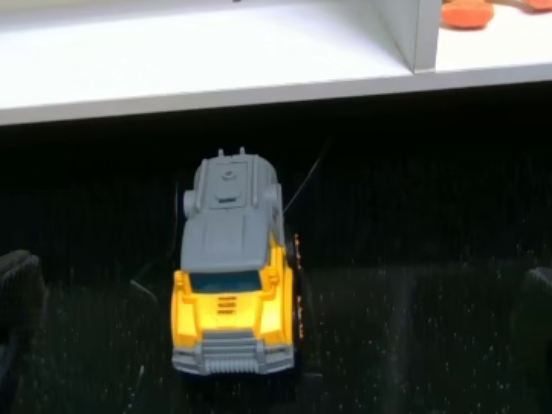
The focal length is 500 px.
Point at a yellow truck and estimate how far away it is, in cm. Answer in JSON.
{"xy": [236, 316], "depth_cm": 21.7}
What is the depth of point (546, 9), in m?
0.334
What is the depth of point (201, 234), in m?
0.231
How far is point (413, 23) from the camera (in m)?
0.275
